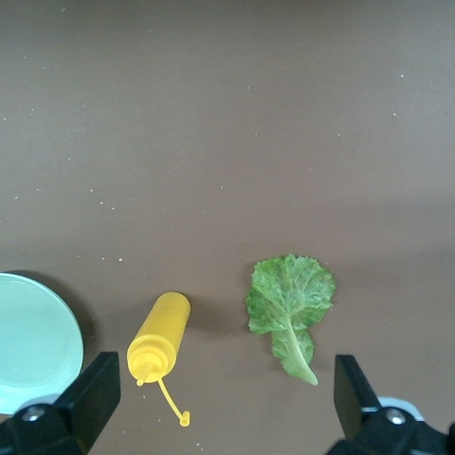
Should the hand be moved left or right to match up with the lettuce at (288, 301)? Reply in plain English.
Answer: The lettuce at (288, 301) lies to the gripper's right.
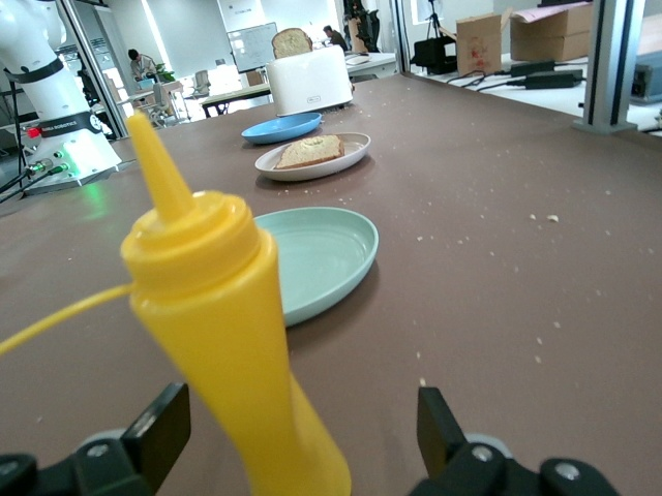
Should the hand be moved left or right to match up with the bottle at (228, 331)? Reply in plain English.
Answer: The bottle at (228, 331) lies to the gripper's left.
